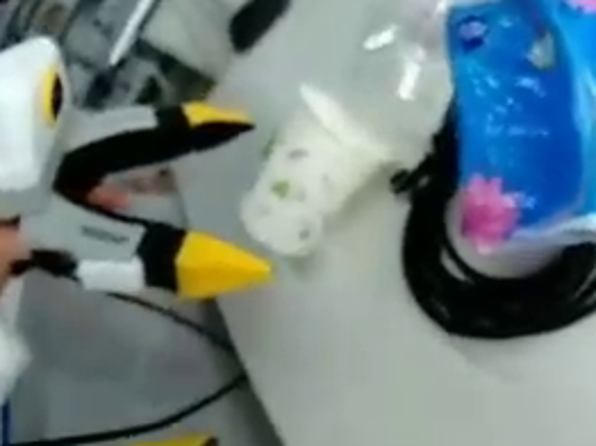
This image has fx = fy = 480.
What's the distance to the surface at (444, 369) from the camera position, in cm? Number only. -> 20.0
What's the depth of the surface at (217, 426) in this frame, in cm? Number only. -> 32.0
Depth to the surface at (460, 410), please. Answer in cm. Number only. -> 18.7
